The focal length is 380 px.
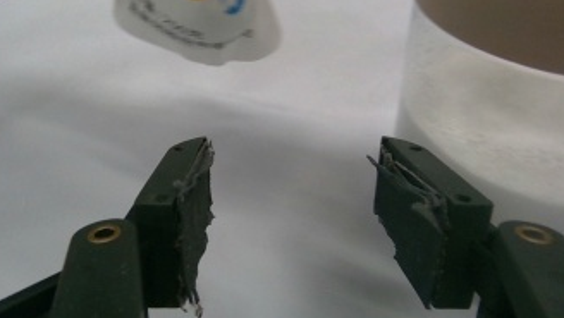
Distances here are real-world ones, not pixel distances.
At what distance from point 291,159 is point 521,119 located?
0.314 ft

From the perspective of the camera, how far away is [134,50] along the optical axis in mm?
251

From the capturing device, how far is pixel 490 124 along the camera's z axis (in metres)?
0.096

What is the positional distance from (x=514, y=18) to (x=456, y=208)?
39 millimetres

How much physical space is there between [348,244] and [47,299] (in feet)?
0.330

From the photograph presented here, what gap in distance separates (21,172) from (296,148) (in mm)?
138

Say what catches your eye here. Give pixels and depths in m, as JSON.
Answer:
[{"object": "frosted jar wall", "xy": [518, 119], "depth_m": 0.091}]

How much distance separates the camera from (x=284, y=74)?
214mm

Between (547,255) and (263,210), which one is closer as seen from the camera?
(547,255)

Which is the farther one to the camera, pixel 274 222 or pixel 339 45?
pixel 339 45

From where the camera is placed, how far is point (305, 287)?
0.130 meters

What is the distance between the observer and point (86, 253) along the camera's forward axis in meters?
0.061

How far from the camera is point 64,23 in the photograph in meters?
0.295

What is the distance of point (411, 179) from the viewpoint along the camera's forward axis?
0.086 meters

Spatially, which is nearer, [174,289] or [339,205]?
[174,289]

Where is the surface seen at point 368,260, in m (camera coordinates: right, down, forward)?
(0.030, 0.036, 0.135)

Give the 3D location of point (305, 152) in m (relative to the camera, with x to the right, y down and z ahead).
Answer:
(0.010, -0.003, 0.172)

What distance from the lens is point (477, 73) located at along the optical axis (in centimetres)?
9.0
